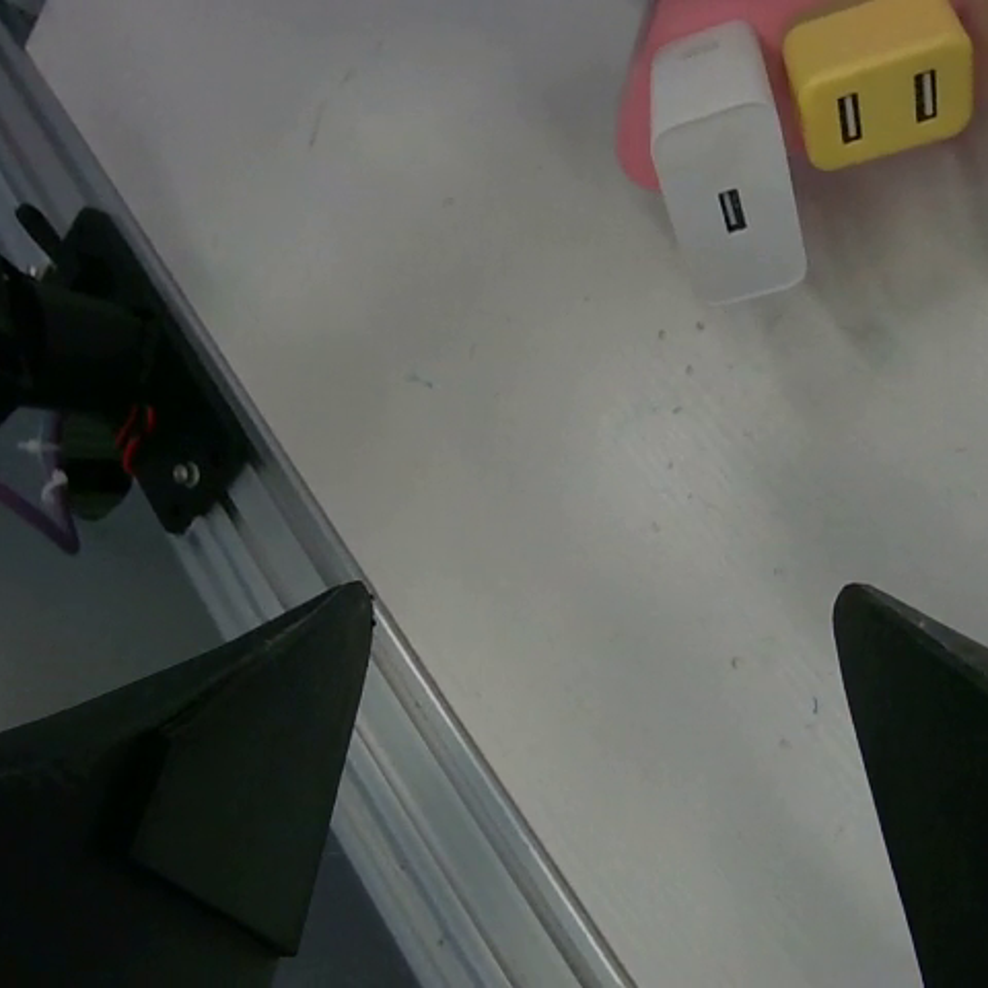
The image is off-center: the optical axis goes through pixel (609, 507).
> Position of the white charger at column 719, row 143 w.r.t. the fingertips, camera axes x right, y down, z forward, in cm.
[2.7, -10.3, 4.0]
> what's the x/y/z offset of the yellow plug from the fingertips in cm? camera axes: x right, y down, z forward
[6.4, -11.9, 3.6]
